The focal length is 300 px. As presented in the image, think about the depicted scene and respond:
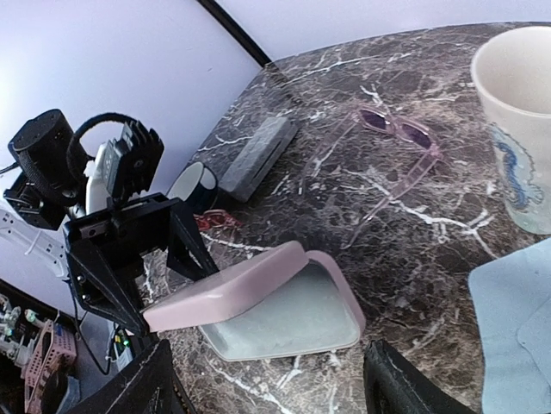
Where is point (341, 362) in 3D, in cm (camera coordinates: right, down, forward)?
(6.7, 14.0, 23.6)

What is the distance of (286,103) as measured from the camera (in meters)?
0.592

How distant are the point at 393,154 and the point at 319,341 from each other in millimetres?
239

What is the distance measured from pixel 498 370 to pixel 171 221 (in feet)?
0.944

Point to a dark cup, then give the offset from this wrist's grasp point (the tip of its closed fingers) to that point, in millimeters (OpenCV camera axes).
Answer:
(191, 185), offset (-133, -90, 410)

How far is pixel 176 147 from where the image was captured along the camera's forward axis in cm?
80.1

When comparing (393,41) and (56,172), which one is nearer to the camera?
(56,172)

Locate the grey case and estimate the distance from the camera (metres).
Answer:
(258, 155), 0.468 metres

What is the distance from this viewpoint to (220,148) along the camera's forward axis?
0.680 meters

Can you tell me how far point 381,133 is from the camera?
0.362 meters

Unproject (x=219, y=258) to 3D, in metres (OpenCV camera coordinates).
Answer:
(-0.075, 0.078, 0.448)

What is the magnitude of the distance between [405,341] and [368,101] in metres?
0.345

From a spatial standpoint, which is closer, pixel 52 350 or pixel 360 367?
pixel 360 367

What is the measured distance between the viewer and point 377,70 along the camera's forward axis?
17.47 inches

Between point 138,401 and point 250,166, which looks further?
point 250,166

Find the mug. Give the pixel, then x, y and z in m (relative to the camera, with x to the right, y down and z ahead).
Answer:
[516,112], at (0.124, -0.047, 0.105)

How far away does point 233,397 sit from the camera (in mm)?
285

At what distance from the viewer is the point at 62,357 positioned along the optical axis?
577 mm

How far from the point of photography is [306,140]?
1.532 feet

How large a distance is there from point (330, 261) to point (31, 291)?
0.872 m
